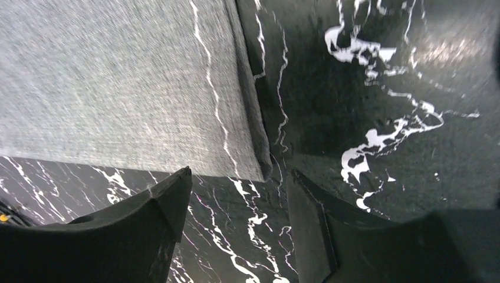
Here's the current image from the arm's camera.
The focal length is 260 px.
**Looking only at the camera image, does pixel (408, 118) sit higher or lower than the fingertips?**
higher

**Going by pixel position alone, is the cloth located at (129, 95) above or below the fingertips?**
above

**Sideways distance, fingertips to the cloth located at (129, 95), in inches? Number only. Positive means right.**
-3.2

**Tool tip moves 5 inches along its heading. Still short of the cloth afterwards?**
no

